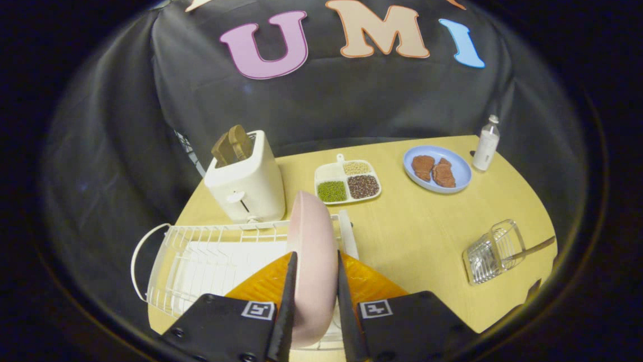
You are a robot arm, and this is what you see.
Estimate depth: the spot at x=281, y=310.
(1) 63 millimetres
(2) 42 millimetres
1

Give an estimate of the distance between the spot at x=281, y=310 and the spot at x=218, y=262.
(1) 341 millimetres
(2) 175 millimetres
1

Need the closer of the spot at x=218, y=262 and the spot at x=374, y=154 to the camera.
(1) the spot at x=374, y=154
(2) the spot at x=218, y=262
2

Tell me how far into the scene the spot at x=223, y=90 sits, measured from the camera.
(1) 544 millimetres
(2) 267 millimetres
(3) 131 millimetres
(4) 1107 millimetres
1

